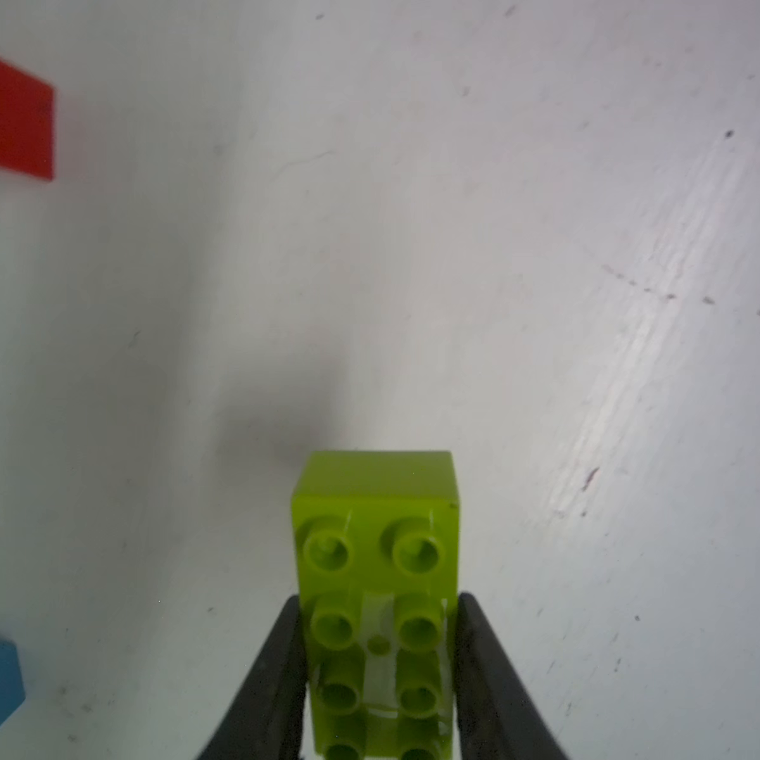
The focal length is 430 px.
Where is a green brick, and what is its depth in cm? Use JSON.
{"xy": [375, 502], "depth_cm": 7.5}
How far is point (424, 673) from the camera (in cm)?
8.1
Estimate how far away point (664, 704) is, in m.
0.176
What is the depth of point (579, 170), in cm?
14.3
